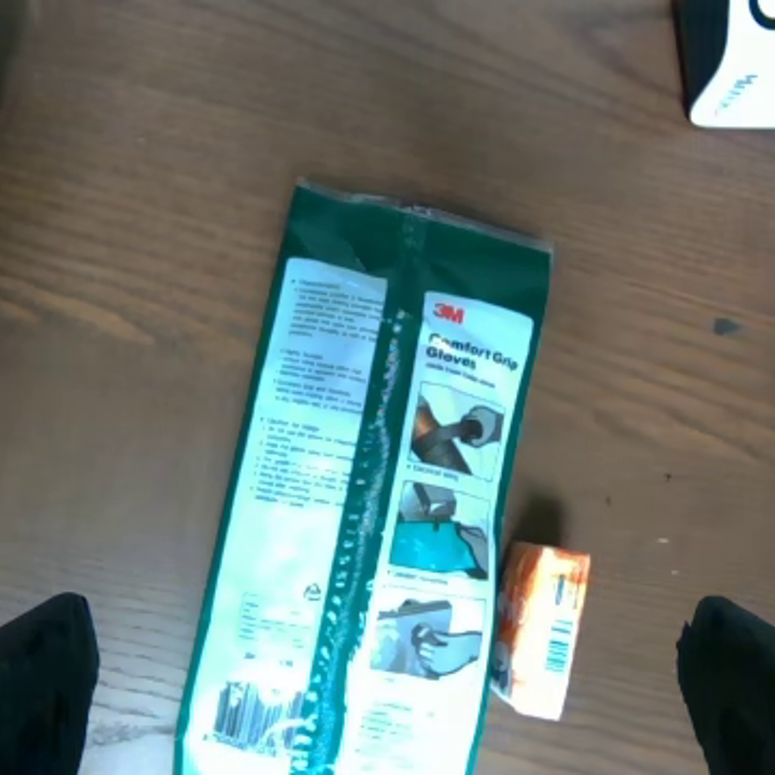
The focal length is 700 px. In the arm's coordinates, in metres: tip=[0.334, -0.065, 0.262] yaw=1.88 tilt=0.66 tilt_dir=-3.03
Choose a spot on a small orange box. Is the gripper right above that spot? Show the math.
Small orange box: at (543, 590)
Where the gripper would land: (303, 555)
Gap right in the picture ≈ 0.109 m
Gap up in the picture ≈ -0.016 m
Picture right, in the arm's axes = (cos(yaw), sin(yaw)) = (cos(1.88), sin(1.88)) = (-0.304, 0.953)
Picture up, in the arm's axes = (-sin(yaw), cos(yaw)) = (-0.953, -0.304)
Move = gap right × picture right + gap up × picture up = 0.109 × (-0.304, 0.953) + (-0.016) × (-0.953, -0.304) = (-0.018, 0.109) m
Target = tip + move = (0.334, -0.065) + (-0.018, 0.109) = (0.316, 0.044) m
Length of the move = √((-0.018)² + 0.109²) = 0.110 m
Lined up (within 0.02 m)? 0.110 ≥ 0.02, so no
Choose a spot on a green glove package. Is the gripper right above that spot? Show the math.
Green glove package: at (351, 590)
Where the gripper would land: (303, 555)
Gap right in the picture ≈ 0.021 m
Gap up in the picture ≈ -0.015 m
Picture right, in the arm's axes = (cos(yaw), sin(yaw)) = (cos(1.88), sin(1.88)) = (-0.304, 0.953)
Picture up, in the arm's axes = (-sin(yaw), cos(yaw)) = (-0.953, -0.304)
Move = gap right × picture right + gap up × picture up = 0.021 × (-0.304, 0.953) + (-0.015) × (-0.953, -0.304) = (0.008, 0.025) m
Target = tip + move = (0.334, -0.065) + (0.008, 0.025) = (0.342, -0.040) m
Length of the move = √(0.008² + 0.025²) = 0.026 m
Lined up (within 0.02 m)? 0.026 ≥ 0.02, so no
